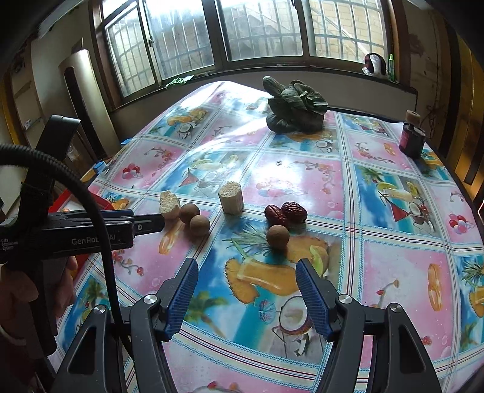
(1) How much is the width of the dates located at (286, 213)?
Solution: 2.0 cm
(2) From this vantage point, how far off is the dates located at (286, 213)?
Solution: 18.7 cm
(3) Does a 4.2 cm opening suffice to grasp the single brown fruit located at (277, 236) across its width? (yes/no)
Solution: Yes
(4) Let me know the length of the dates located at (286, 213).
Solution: 2.9 cm
